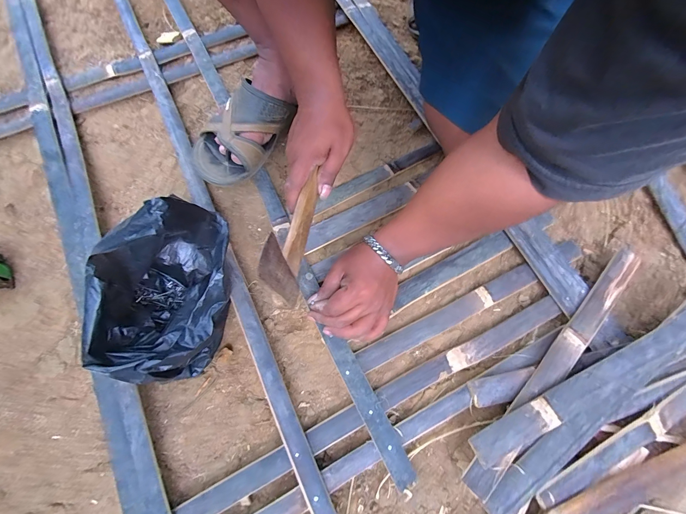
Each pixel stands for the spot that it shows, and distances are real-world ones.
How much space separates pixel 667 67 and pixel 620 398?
394 mm

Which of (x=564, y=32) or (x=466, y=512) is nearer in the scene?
(x=564, y=32)

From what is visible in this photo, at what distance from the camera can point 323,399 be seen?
0.397 meters

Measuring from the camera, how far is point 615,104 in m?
0.165

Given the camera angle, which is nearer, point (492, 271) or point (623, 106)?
point (623, 106)

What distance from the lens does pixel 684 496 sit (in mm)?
354

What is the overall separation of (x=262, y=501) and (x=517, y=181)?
44.8cm

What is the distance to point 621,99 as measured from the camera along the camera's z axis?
16.2 cm

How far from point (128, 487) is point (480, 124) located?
1.912ft

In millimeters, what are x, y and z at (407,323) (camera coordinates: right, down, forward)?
(91, 94, 427)

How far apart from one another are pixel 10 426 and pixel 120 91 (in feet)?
1.738

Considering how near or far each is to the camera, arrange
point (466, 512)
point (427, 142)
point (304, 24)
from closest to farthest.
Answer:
1. point (304, 24)
2. point (466, 512)
3. point (427, 142)

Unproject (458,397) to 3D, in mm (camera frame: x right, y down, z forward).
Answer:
(148, 181, 390)

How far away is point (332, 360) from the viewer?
0.411 m

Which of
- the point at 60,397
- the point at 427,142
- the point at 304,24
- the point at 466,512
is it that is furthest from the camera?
the point at 427,142

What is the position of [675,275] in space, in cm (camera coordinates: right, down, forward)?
(50.9, 2.8, 46.5)

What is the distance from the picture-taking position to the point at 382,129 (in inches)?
21.63

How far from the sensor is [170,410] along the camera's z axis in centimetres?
39.5

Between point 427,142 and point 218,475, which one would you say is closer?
point 218,475

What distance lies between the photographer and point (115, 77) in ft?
1.807

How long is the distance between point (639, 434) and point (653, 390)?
0.197 feet

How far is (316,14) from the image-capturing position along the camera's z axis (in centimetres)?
31.2

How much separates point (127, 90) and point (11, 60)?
0.782 feet
